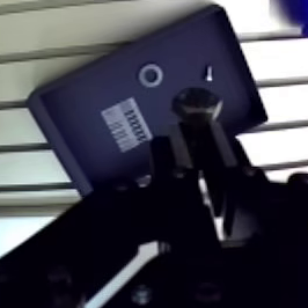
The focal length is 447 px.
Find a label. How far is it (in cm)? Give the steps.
Location: (124, 123)
Edge pixels: (116, 103), (137, 146)
Size in the image = sqrt((137 - 116)^2 + (146 - 103)^2) = 48 px
Real size: about 5.1 cm
Depth = focal length * real size / size in the image = 447 * 5.1 / 48 = 47.5 cm
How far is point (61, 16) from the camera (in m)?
0.428
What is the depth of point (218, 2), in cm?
42.2
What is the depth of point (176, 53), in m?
0.433
